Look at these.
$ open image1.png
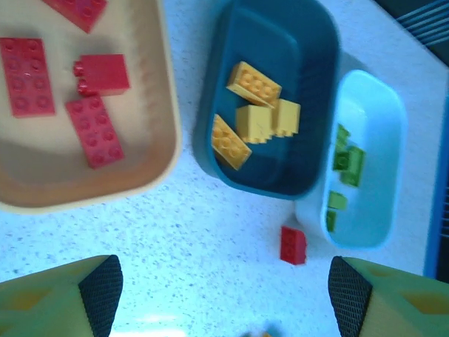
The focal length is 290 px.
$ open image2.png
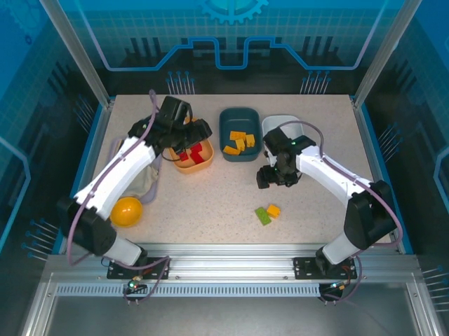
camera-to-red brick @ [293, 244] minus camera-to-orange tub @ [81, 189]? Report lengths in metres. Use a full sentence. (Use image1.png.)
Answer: The distance from the camera to the red brick @ [293, 244] exceeds that to the orange tub @ [81, 189] by 0.127 m.
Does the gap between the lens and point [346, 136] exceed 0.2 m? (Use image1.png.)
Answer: Yes.
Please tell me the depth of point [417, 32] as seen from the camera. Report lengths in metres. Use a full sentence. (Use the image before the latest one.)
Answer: Point [417, 32] has a depth from the camera of 0.573 m.
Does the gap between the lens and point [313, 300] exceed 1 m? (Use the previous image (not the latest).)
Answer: No.
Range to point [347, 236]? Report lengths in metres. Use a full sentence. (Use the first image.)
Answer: The z-distance from the camera to point [347, 236] is 0.449 m.
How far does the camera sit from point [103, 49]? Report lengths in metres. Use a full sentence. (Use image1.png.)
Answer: The z-distance from the camera to point [103, 49] is 0.284 m.
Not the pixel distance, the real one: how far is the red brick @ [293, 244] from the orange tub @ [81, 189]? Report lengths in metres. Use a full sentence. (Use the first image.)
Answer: The Euclidean distance from the red brick @ [293, 244] to the orange tub @ [81, 189] measures 0.273 m.
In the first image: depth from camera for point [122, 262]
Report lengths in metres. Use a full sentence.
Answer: The z-distance from the camera to point [122, 262] is 0.300 m.
